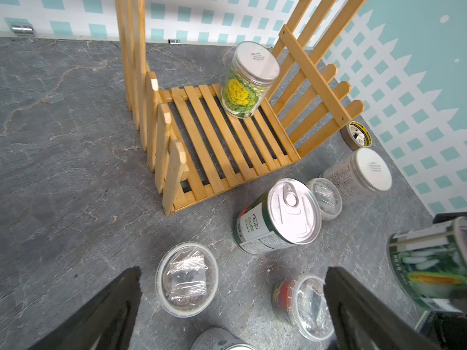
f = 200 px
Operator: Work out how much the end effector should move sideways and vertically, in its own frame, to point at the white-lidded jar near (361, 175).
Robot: Right by 23.0 centimetres, down by 7.7 centimetres.
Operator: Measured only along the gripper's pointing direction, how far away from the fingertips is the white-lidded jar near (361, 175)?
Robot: Around 24.1 centimetres.
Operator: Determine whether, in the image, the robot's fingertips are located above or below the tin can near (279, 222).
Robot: Below.
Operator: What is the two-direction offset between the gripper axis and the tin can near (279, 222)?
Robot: Right by 5.5 centimetres, down by 6.1 centimetres.
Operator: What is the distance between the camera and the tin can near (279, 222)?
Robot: Around 22.0 centimetres.
